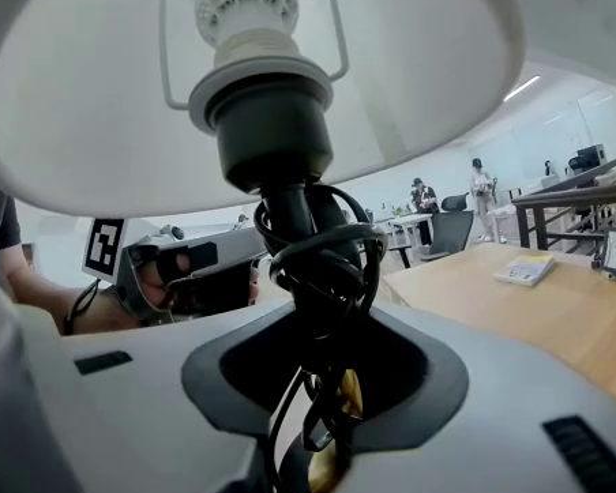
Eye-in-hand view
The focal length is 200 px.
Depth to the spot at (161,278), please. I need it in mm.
About 160 mm.
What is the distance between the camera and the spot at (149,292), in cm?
About 16.4 cm.
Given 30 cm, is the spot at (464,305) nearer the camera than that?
No.
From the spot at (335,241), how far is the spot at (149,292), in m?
About 0.179 m.
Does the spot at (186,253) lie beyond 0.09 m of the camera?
Yes.
